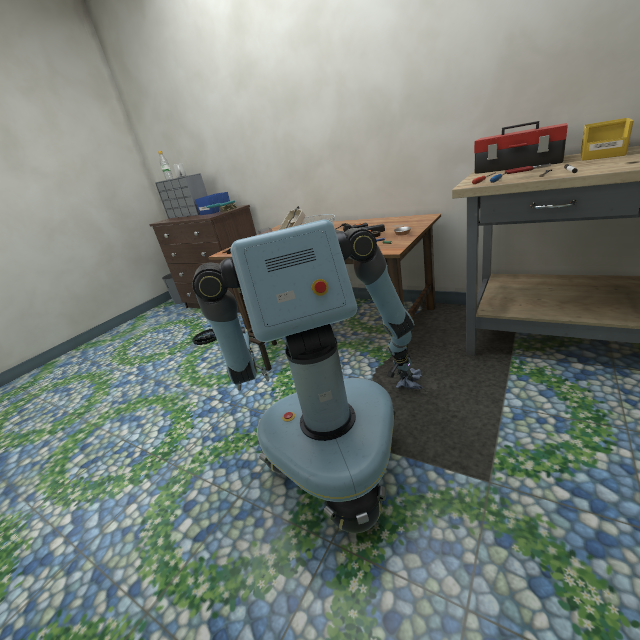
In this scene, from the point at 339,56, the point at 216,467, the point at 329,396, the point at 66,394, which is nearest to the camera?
the point at 329,396

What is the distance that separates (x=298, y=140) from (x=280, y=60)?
46.1 centimetres

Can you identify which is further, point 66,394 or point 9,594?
point 66,394

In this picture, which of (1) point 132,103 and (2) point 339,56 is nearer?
(2) point 339,56

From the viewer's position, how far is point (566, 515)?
3.378 feet

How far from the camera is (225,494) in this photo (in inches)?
51.86

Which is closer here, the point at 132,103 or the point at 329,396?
the point at 329,396

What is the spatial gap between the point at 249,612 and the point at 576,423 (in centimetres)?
129.4

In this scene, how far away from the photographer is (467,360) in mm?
1775

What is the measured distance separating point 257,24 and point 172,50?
80.9 cm

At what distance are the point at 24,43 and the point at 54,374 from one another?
2.37 meters

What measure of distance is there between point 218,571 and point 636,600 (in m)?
1.11

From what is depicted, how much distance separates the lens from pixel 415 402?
1.57 metres

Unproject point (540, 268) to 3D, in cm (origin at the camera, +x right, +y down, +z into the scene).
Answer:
(127.5, -29.8, 199.4)

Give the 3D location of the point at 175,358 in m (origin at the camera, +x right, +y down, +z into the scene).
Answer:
(-1.001, 0.267, 2.387)

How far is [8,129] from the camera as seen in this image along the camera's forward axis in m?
2.42

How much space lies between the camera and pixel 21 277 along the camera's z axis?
2.55 m

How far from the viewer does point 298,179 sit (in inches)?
98.92

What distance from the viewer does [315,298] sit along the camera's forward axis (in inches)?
38.21

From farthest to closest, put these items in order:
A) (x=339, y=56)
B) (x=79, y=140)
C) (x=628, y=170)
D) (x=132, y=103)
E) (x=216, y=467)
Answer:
1. (x=132, y=103)
2. (x=79, y=140)
3. (x=339, y=56)
4. (x=216, y=467)
5. (x=628, y=170)

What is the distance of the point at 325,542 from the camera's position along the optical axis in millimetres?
1089

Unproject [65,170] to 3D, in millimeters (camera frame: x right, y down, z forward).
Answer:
(-2008, -1179, 2720)

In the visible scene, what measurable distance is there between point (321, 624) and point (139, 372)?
1.90 m
